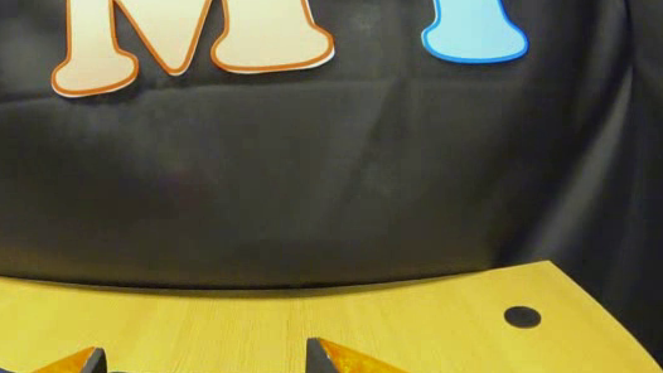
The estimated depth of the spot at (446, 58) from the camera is 50.4 centimetres.
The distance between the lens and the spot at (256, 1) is 44.7 centimetres.
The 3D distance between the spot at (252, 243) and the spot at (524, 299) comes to 42.5 centimetres.
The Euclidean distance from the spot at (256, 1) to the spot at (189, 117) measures 18.9 centimetres.
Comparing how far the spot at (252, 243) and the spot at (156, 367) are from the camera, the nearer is the spot at (156, 367).
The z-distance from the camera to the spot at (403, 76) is 50.5 centimetres.
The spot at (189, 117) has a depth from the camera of 46.7 centimetres.
